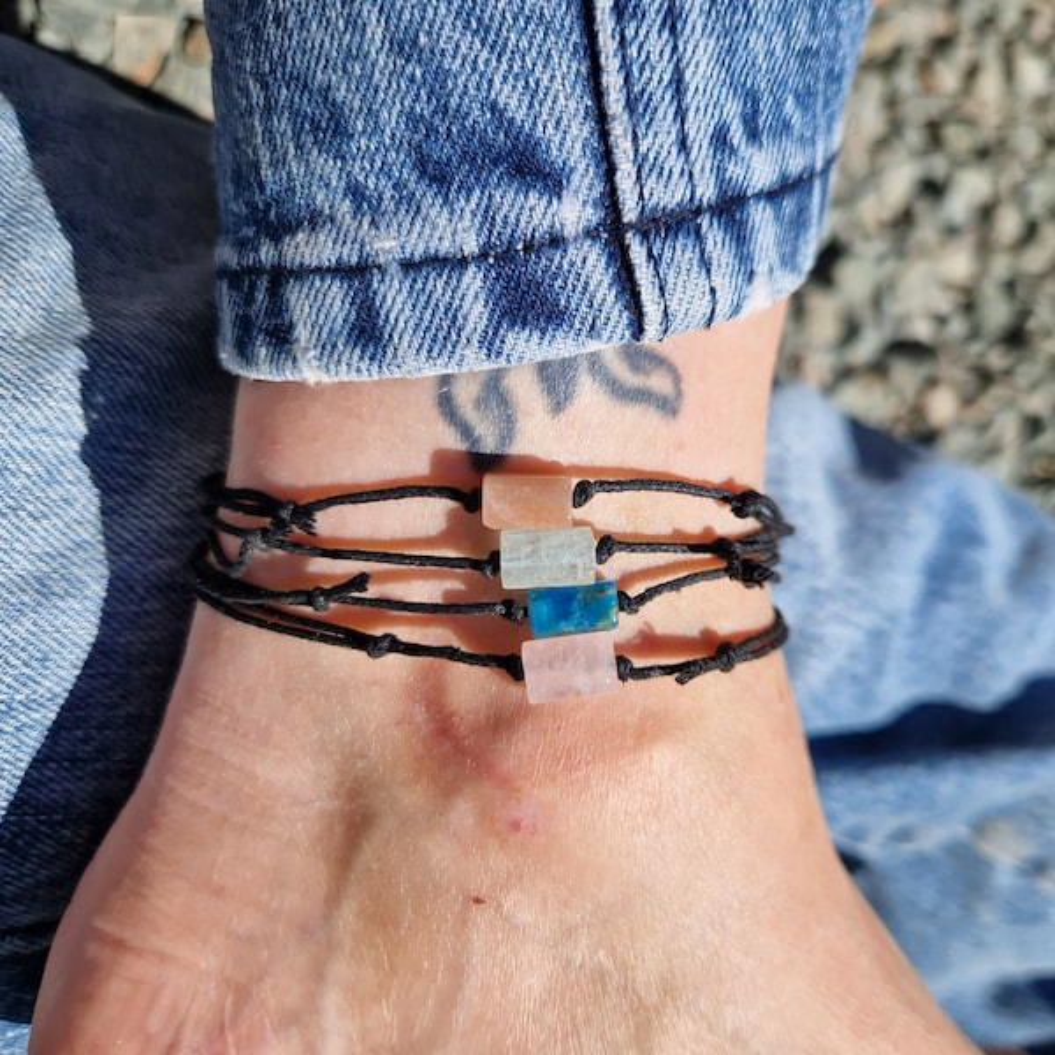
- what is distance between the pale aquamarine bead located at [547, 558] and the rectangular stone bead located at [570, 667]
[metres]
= 0.014
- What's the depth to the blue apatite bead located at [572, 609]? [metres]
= 0.210
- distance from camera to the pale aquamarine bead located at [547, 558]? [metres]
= 0.210
